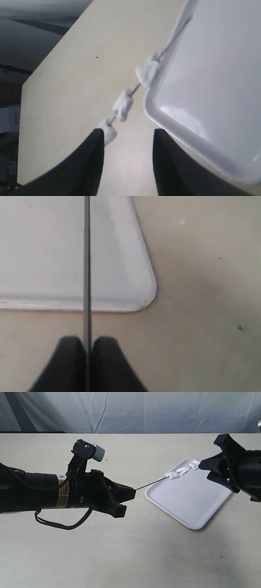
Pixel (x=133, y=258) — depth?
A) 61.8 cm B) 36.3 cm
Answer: B
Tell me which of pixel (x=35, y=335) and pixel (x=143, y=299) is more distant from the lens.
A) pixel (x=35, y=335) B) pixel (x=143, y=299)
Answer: B
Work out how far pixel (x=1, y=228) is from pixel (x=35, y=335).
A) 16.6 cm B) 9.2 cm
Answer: B
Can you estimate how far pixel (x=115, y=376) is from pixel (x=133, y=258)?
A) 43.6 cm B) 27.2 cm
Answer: B
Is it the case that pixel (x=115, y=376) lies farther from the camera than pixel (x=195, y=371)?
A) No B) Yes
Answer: A
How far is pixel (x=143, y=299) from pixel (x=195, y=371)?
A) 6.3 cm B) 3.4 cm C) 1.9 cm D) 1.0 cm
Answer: A
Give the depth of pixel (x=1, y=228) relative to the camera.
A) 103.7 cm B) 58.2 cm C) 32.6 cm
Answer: C
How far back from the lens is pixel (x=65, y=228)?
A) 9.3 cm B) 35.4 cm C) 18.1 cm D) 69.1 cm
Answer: B
